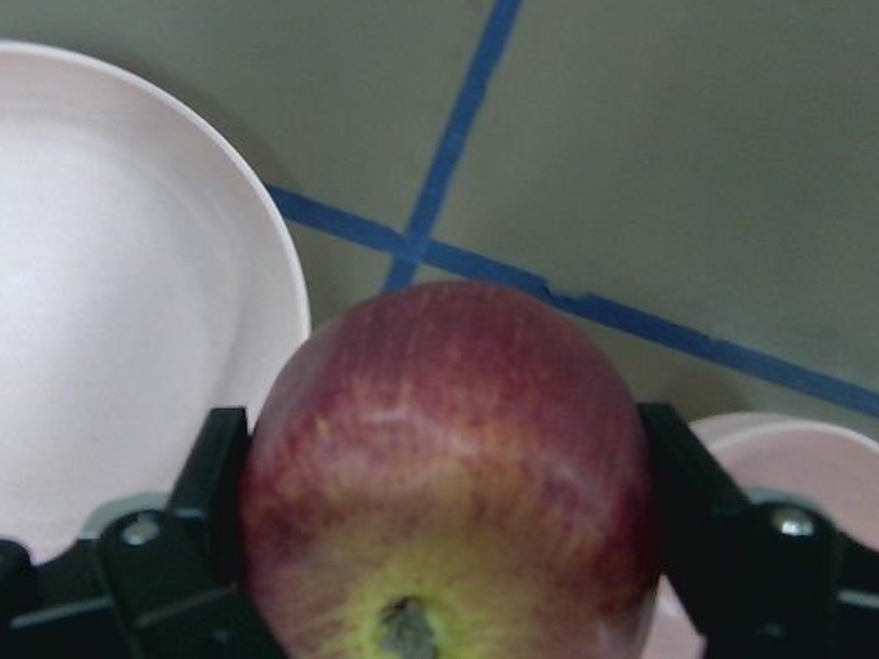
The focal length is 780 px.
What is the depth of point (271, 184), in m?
0.284
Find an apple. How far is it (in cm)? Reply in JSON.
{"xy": [447, 484], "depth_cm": 11.9}
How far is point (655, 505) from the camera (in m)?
0.136
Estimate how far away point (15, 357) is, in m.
0.277
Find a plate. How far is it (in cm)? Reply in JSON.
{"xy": [69, 275], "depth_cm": 27.6}
